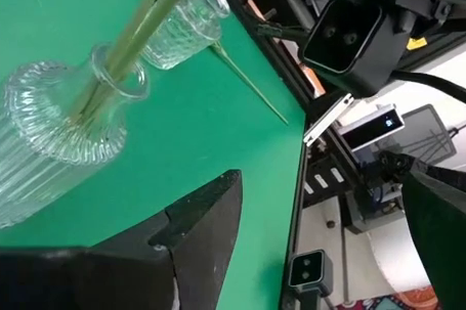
> Looking at this photo, what's the depth of the ribbed vase at (44, 136)?
1) 14 cm 2) 8 cm
1
> What translation, sideways and vertical only, points the jaws at the ribbed vase at (44, 136)?
1) 11 cm right, 0 cm up 2) 11 cm left, 0 cm up
2
